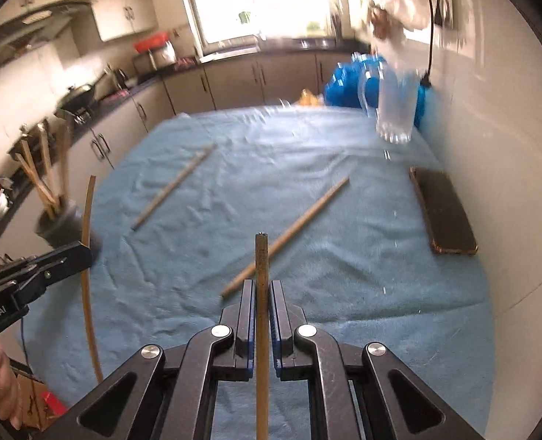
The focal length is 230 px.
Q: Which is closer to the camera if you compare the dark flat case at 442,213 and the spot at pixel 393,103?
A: dark flat case at 442,213
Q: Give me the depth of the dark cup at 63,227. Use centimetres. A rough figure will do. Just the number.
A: 20
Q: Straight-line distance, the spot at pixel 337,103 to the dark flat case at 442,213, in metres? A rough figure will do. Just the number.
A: 0.58
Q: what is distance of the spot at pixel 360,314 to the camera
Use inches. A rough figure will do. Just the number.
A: 7
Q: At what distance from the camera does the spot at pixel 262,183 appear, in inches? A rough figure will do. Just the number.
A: 13
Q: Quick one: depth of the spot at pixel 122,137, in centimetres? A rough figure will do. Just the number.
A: 104
